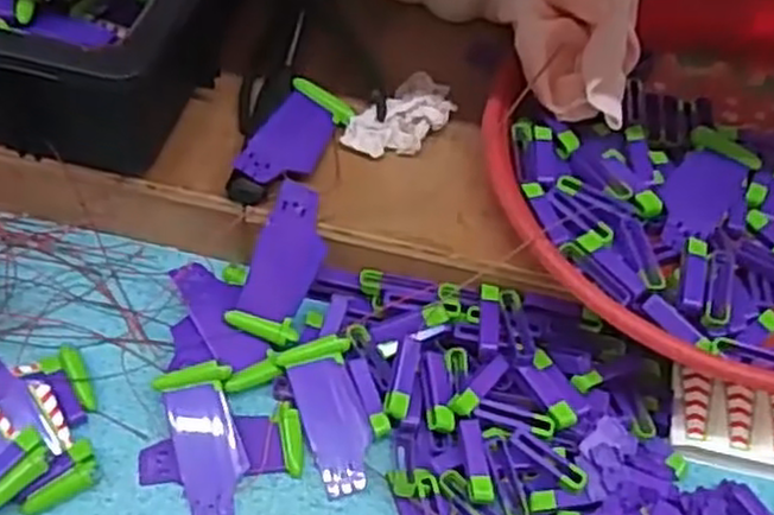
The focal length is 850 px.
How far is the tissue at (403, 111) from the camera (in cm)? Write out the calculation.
Endpoints: (351, 151), (446, 87)
Real size ≈ 6.9 cm
Size in the image = sqrt((446 - 351)^2 + (151 - 87)^2) = 115 px
Distance from the camera = focal length * real size / size in the image = 850 * 6.9 / 115 = 51.0 cm
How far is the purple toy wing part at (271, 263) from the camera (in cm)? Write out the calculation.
Endpoints: (313, 190), (257, 338)
Real size ≈ 9.1 cm
Size in the image = sqrt((313 - 257)^2 + (338 - 190)^2) = 158 px
Distance from the camera = focal length * real size / size in the image = 850 * 9.1 / 158 = 49.0 cm
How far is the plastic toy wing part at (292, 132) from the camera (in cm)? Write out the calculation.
Endpoints: (326, 90), (258, 185)
Real size ≈ 6.8 cm
Size in the image = sqrt((326 - 258)^2 + (185 - 90)^2) = 117 px
Distance from the camera = focal length * real size / size in the image = 850 * 6.8 / 117 = 49.4 cm
